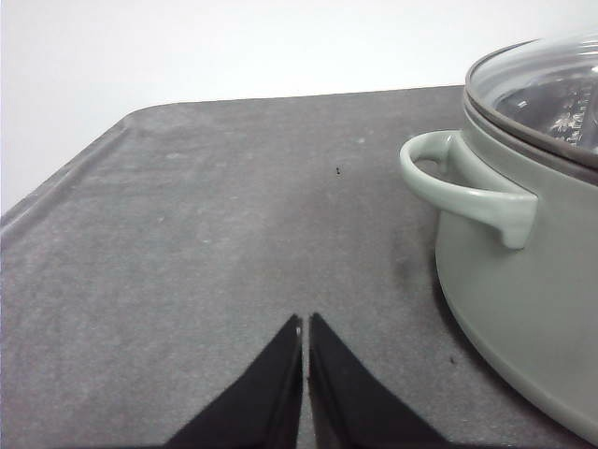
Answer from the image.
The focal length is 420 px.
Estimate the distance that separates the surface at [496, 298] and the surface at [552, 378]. 3.9 centimetres
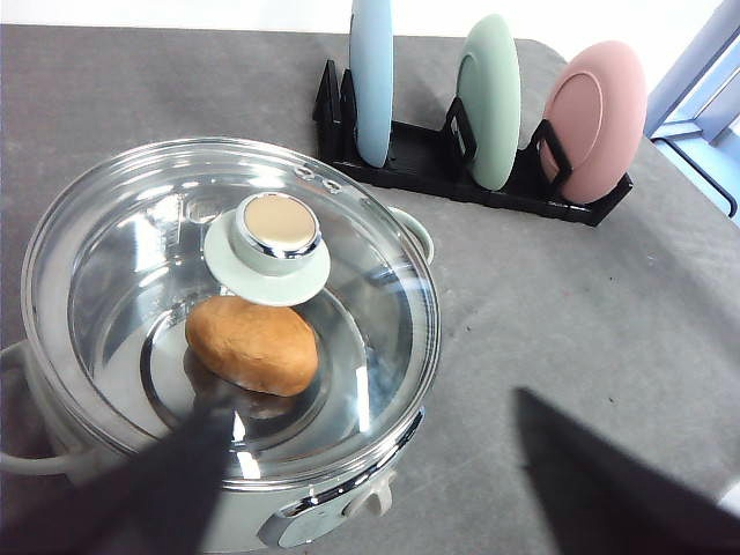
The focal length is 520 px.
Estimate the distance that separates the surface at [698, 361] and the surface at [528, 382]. 26.3 centimetres
